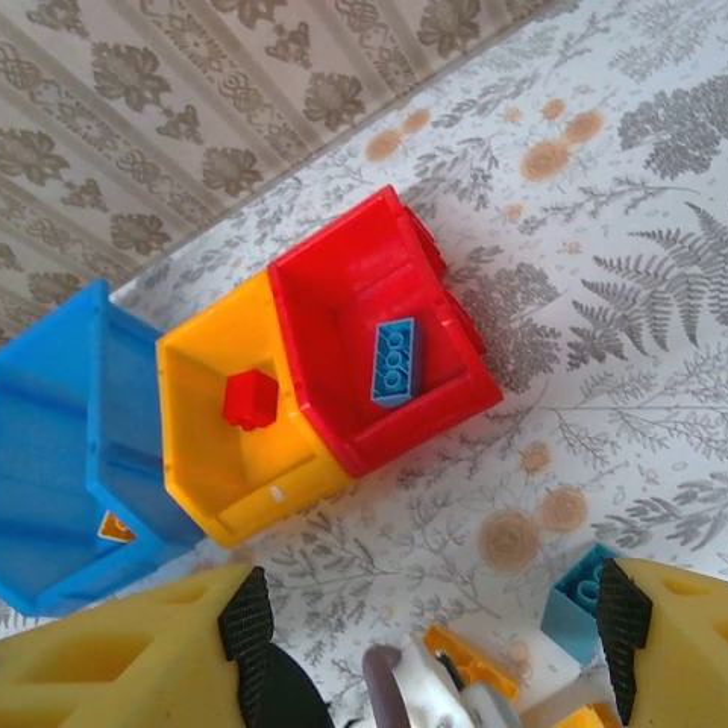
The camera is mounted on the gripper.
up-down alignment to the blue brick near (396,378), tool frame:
Down 12.5 cm.
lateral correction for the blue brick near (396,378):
Left 2.1 cm.
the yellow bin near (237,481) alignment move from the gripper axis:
Left 15.3 cm, then down 22.0 cm.
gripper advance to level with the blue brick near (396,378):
32.7 cm.
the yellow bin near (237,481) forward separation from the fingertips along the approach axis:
32.9 cm.
